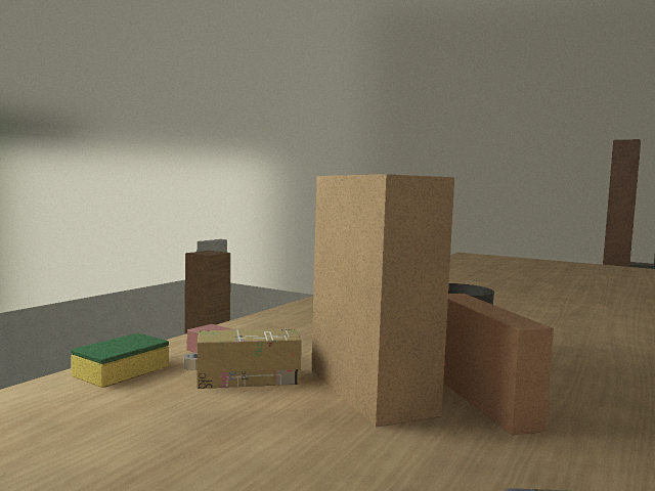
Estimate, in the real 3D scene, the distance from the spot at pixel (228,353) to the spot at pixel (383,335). 193 mm
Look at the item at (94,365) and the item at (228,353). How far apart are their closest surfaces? 47 mm
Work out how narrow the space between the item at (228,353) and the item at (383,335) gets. 21 mm
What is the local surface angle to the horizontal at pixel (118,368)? 90 deg
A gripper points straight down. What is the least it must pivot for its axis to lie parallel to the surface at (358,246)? 0 deg
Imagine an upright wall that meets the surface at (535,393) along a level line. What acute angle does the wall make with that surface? 0 deg
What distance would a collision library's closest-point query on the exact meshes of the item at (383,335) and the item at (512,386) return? 47 mm
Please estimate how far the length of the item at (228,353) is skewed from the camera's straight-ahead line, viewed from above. 78 deg
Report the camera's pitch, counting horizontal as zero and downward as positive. 6 deg
